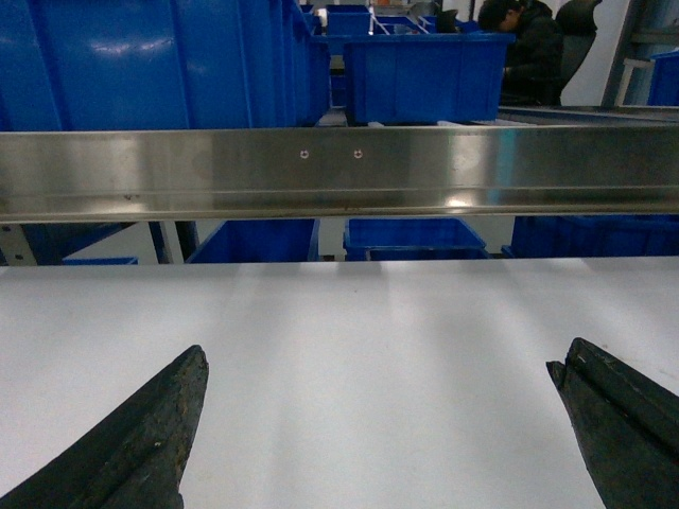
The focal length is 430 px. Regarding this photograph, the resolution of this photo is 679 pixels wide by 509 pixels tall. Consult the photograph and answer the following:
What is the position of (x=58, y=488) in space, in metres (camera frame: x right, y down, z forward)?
(-0.042, 0.032, 0.062)

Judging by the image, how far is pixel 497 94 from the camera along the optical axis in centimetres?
90.8

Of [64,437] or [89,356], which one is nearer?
[64,437]

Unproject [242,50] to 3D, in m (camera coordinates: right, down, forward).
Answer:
(-0.103, -0.210, 0.416)

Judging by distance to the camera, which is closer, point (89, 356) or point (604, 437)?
point (604, 437)

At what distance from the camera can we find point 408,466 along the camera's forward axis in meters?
0.313

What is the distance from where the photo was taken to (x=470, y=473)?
1.010 feet

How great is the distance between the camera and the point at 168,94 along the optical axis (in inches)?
17.19

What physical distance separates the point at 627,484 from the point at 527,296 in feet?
1.462

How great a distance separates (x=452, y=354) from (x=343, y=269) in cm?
18.8

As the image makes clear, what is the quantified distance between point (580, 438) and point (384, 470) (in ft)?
0.785

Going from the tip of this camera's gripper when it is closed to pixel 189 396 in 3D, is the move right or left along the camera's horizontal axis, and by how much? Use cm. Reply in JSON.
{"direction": "left", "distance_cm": 4.2}

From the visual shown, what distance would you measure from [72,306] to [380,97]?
2.258ft

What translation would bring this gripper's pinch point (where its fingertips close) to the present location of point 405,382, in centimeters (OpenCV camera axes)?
(4.1, 8.0, 28.4)

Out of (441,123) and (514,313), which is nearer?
(514,313)

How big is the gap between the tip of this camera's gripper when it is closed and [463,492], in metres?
0.246

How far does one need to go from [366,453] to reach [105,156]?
38.9cm

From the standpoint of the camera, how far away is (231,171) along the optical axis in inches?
18.12

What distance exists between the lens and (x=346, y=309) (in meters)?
0.478

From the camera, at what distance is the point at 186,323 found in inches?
18.00

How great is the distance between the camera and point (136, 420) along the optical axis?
0.074 meters

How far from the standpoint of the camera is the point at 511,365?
404 mm

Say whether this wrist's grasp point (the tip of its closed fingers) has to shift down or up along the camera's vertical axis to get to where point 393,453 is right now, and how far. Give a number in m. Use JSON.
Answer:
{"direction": "down", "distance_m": 0.116}

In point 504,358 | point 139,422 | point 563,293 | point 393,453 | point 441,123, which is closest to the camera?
point 139,422

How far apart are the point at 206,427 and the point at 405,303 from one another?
245 mm

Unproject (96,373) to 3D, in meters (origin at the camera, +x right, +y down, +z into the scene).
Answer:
(-0.232, 0.098, 0.395)

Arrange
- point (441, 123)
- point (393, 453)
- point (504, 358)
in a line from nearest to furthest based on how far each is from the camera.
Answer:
point (393, 453) < point (504, 358) < point (441, 123)
